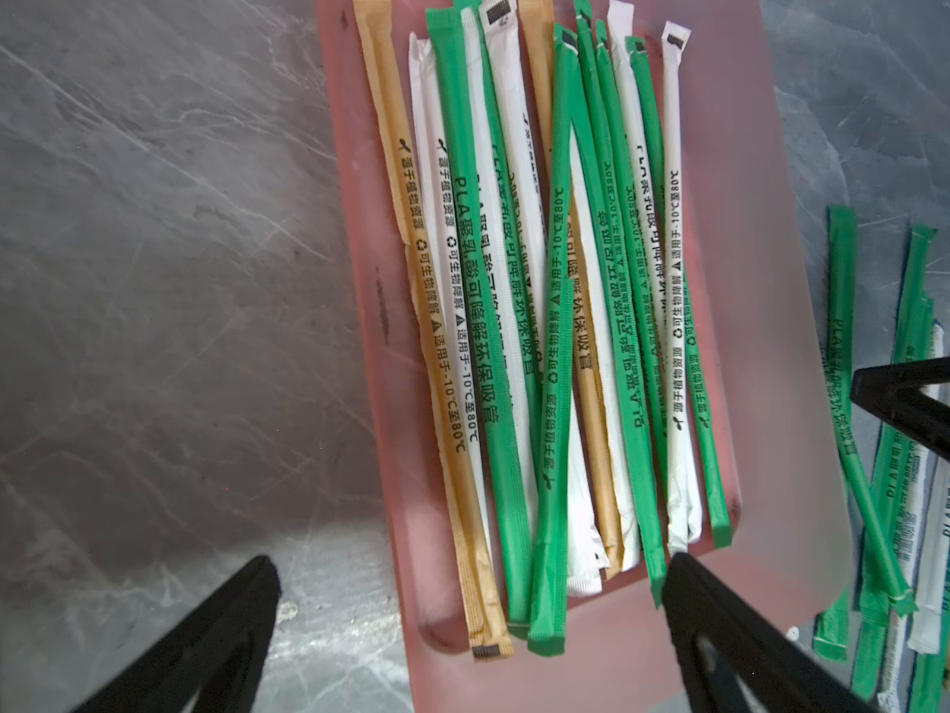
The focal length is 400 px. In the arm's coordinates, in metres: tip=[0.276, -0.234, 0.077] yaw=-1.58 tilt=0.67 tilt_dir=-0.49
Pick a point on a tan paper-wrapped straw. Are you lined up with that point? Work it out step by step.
Tan paper-wrapped straw: pixel (488, 632)
Spot straight below the gripper: (423, 511)
Gap right in the picture: about 0.021 m
Gap up in the picture: about -0.038 m
Picture right, in the arm's axes = (cos(yaw), sin(yaw)) = (cos(-1.58), sin(-1.58)) = (-0.009, -1.000)
Picture up, in the arm's axes = (-sin(yaw), cos(yaw)) = (1.000, -0.009)
Move = gap right * picture right + gap up * picture up = 0.021 * (-0.009, -1.000) + (-0.038) * (1.000, -0.009) = (-0.038, -0.021) m
New position = tip + move = (0.276, -0.234) + (-0.038, -0.021) = (0.238, -0.255) m
Distance to move = sqrt((-0.038)^2 + (-0.021)^2) = 0.043 m
Lined up (within 0.02 m)? 0.043 >= 0.02, so no
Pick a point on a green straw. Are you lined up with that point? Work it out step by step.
Green straw: pixel (445, 23)
Spot straight below the gripper: (423, 511)
Gap right in the picture: about 0.003 m
Gap up in the picture: about 0.179 m
Picture right, in the arm's axes = (cos(yaw), sin(yaw)) = (cos(-1.58), sin(-1.58)) = (-0.009, -1.000)
Picture up, in the arm's axes = (-sin(yaw), cos(yaw)) = (1.000, -0.009)
Move = gap right * picture right + gap up * picture up = 0.003 * (-0.009, -1.000) + 0.179 * (1.000, -0.009) = (0.179, -0.005) m
New position = tip + move = (0.276, -0.234) + (0.179, -0.005) = (0.455, -0.239) m
Distance to move = sqrt(0.179^2 + (-0.005)^2) = 0.179 m
Lined up (within 0.02 m)? 0.179 >= 0.02, so no
